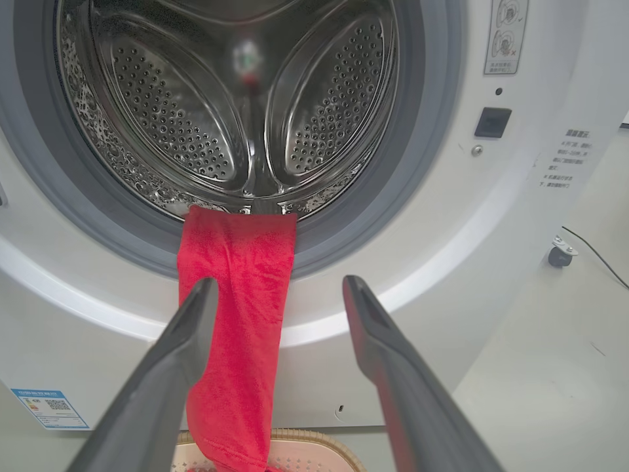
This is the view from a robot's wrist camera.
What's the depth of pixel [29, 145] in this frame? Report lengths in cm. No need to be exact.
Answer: Approx. 19 centimetres
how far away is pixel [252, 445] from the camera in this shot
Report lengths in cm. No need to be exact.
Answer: Approx. 29 centimetres
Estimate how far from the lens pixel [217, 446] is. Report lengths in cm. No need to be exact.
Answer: Approx. 29 centimetres
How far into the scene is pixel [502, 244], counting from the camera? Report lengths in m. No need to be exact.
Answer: Approx. 0.28 metres
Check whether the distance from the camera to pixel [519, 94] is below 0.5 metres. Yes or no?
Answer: Yes
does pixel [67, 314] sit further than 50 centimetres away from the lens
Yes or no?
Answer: No
